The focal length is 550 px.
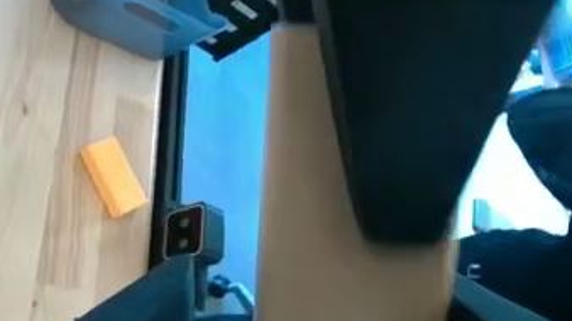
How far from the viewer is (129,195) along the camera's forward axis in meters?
0.449

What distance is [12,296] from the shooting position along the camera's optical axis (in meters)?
0.358

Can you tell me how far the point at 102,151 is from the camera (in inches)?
17.41

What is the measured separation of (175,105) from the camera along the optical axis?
54.4 centimetres

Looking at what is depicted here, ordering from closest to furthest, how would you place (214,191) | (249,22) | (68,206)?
(68,206) < (249,22) < (214,191)

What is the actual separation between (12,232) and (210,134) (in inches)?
59.27

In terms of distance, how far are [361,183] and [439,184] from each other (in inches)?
0.42

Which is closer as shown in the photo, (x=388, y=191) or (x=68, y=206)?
(x=388, y=191)

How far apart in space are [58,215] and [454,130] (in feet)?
1.274

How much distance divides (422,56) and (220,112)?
6.282ft

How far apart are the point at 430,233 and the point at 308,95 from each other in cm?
2.8

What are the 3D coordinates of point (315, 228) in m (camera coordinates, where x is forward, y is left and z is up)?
(0.086, -0.004, -0.011)

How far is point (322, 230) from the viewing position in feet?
0.282

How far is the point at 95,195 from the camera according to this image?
1.443 feet

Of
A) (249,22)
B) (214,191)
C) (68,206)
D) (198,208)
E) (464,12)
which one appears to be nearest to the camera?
(464,12)

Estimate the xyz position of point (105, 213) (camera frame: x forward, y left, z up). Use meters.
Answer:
(0.442, 0.149, -0.044)

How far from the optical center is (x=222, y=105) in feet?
6.508

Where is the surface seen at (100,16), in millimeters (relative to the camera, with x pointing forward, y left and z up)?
(463, 159, 123)

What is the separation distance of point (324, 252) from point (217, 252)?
0.378 metres

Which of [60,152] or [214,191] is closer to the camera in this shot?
[60,152]

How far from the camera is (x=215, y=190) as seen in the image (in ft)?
5.875

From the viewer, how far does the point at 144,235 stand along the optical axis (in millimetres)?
468

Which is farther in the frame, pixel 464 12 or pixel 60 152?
pixel 60 152
